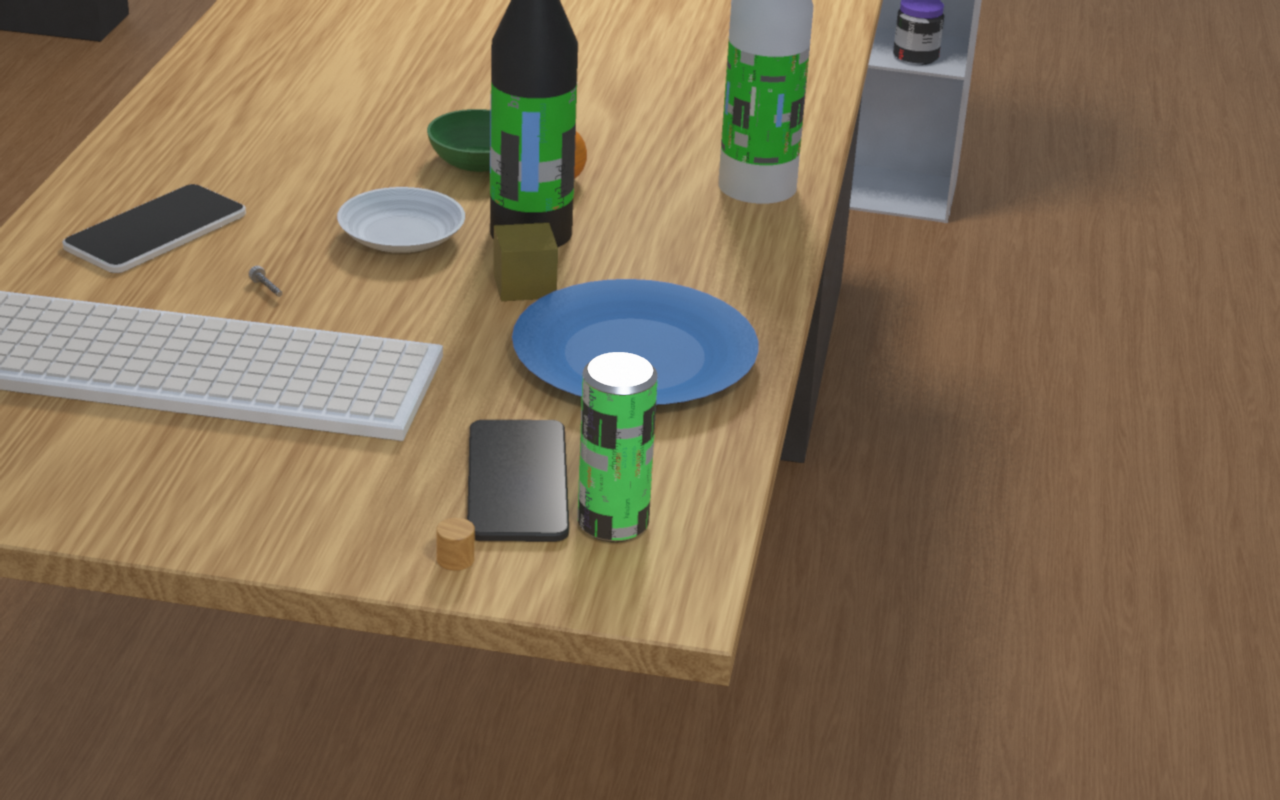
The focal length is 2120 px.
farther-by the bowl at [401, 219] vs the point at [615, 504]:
0.43 m
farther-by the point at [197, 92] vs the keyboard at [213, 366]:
0.48 m
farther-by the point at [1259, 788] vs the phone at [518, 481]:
0.87 m
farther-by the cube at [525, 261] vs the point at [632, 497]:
0.30 m
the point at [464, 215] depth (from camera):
1.92 m
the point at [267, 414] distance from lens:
1.65 m
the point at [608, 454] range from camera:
1.50 m
